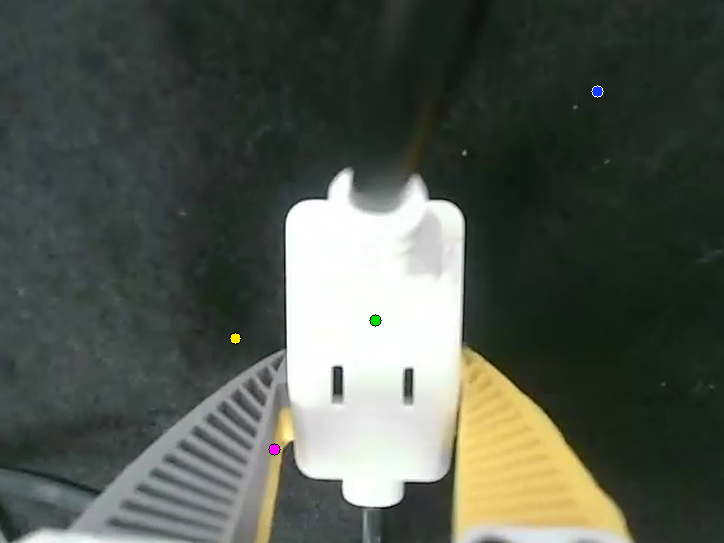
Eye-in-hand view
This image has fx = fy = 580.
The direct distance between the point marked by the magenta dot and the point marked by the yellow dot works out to 3.7 cm.
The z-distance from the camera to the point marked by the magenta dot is 10.3 cm.
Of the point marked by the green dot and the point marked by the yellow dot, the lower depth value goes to the point marked by the green dot.
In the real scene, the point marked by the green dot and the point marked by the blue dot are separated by 6.3 cm, point to point.
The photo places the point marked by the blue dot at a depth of 11.6 cm.
